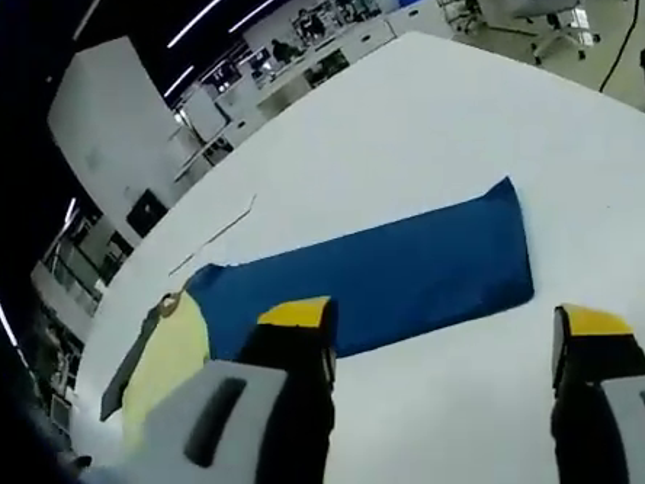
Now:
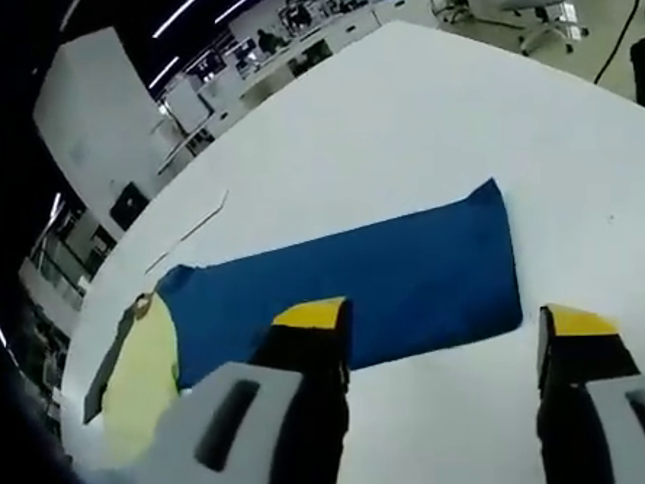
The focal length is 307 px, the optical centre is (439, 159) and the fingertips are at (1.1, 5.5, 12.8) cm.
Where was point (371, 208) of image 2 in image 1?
[391, 208]
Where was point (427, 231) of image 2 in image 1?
[444, 227]
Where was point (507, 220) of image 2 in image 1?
[521, 213]
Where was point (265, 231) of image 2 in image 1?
[293, 231]
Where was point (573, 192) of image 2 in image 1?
[578, 189]
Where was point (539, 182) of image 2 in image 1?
[548, 180]
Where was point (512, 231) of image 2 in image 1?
[525, 223]
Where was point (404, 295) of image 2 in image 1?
[422, 283]
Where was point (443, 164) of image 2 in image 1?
[460, 167]
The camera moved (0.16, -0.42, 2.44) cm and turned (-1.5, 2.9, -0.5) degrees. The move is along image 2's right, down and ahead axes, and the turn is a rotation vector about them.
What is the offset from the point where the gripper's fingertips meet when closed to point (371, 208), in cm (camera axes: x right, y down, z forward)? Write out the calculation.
Match in image 1: (391, 208)
Lens distortion: small
With the camera's turn undone = (391, 208) rotated by (1.5, -2.9, 0.5) degrees = (375, 200)
Parallax in y = 200 − 208 = -8 px, too small to triangulate
Estimated depth ≈ 24.7 cm
Right of the camera ≈ -5.7 cm
Down from the camera ≈ 4.1 cm
From the fingertips = (right, down, depth) − fingertips = (-5.7, 4.1, 24.7) − (1.1, 5.5, 12.8) = (-6.8, -1.4, 11.9) cm
Between the fingers? no
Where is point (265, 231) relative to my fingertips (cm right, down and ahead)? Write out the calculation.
Match in image 1: (293, 231)
Lens distortion: too large to triangulate
Estimated depth ≈ 28.9 cm
Right of the camera ≈ -19.0 cm
Down from the camera ≈ 7.9 cm
From the fingertips = (right, down, depth) − fingertips = (-19.0, 7.9, 28.9) − (1.1, 5.5, 12.8) = (-20.1, 2.4, 16.1) cm
Between the fingers? no
